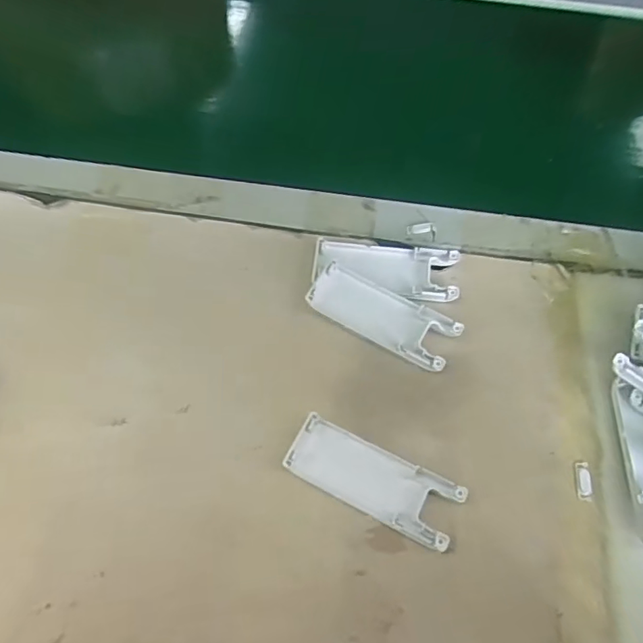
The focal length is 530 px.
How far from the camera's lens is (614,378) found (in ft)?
1.130

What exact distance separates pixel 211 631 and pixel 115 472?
4.22 inches

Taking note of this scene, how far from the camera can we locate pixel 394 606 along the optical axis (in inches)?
11.62

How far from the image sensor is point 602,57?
784 millimetres

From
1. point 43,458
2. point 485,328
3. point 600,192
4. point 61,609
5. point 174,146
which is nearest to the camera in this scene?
point 61,609

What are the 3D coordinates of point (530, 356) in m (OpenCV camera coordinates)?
(0.145, 0.024, 0.369)

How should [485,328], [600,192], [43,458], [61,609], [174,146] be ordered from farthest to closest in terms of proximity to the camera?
1. [600,192]
2. [174,146]
3. [485,328]
4. [43,458]
5. [61,609]

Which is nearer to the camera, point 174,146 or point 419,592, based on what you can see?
point 419,592

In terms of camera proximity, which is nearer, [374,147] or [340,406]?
[340,406]

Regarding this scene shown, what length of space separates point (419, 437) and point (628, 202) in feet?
3.170

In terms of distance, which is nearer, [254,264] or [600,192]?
[254,264]

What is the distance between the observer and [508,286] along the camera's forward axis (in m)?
0.394

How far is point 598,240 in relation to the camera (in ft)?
1.358

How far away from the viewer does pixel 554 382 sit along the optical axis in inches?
14.12

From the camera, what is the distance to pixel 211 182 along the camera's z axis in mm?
435

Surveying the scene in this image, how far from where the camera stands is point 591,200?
114.5 centimetres

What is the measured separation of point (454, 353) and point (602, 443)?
0.349 feet

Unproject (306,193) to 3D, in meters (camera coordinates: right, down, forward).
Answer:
(-0.012, -0.105, 0.436)

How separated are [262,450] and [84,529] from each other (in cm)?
11.1

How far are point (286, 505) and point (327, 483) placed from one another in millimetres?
27

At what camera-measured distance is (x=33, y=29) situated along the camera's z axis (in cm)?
83.6

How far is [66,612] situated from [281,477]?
0.135m

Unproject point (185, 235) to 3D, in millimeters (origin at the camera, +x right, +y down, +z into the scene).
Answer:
(-105, -67, 411)
